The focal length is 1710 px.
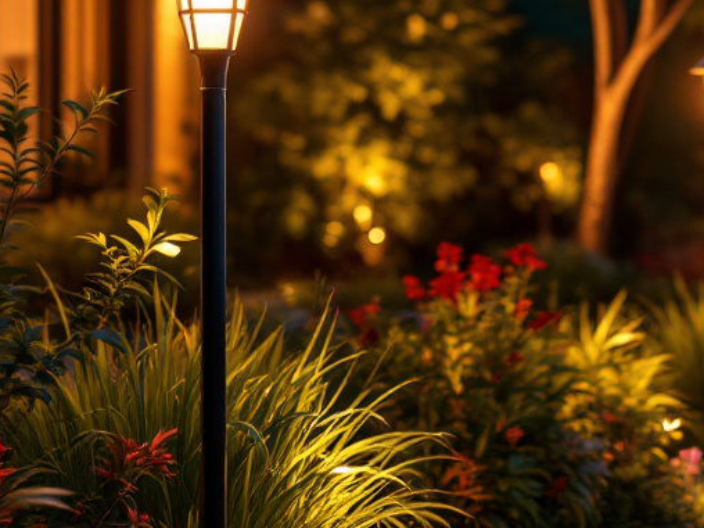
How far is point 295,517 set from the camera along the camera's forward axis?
496cm

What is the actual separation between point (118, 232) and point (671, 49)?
11.3m

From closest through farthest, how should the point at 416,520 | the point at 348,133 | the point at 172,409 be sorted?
the point at 172,409, the point at 416,520, the point at 348,133

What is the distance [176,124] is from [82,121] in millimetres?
7286

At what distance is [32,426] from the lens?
4888 millimetres

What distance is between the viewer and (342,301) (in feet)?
32.3

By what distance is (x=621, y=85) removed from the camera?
11927 mm

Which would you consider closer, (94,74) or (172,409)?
(172,409)

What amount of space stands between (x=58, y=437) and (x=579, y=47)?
48.4 feet

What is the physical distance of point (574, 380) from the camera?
6.40 meters

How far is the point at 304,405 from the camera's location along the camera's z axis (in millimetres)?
5077

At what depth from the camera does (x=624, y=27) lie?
486 inches

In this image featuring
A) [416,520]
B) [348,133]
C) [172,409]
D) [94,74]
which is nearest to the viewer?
[172,409]

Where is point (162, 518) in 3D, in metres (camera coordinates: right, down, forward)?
(-0.52, 0.70, 4.82)

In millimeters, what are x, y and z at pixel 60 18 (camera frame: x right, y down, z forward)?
(-1781, -1509, 10688)

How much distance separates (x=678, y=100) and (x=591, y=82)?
165 cm

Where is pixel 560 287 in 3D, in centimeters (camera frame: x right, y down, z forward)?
(128, 15, 1047)

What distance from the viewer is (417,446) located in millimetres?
6115

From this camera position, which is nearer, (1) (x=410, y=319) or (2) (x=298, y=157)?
(1) (x=410, y=319)

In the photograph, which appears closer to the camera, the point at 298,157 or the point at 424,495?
the point at 424,495

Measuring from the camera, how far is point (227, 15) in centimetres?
438

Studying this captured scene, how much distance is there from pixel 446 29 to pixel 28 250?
23.2ft

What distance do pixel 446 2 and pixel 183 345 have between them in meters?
10.4
